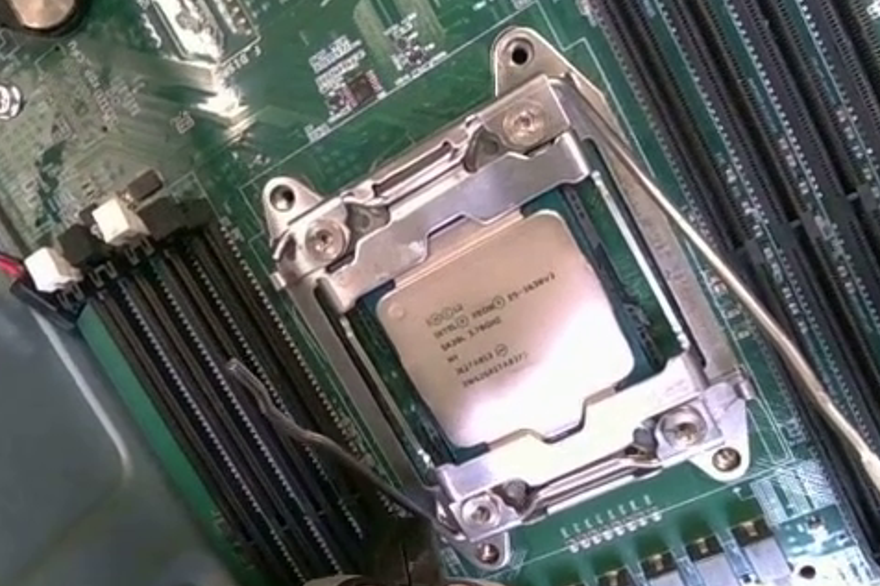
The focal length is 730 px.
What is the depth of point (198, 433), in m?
0.18
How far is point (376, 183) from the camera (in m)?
0.15
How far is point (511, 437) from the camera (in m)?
0.16
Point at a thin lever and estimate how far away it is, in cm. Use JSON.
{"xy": [335, 450], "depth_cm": 17.3}
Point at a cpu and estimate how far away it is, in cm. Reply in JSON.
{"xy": [520, 331], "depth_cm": 15.0}
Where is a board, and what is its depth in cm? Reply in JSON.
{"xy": [119, 117], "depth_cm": 16.5}
